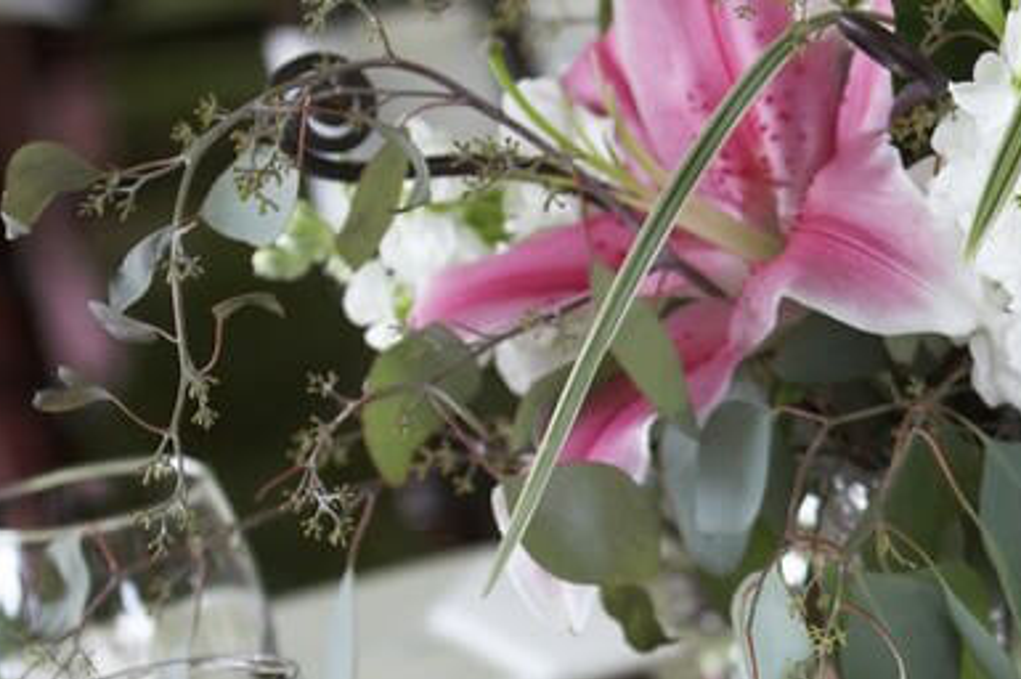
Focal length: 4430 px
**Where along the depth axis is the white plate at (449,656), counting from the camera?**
1.73 meters

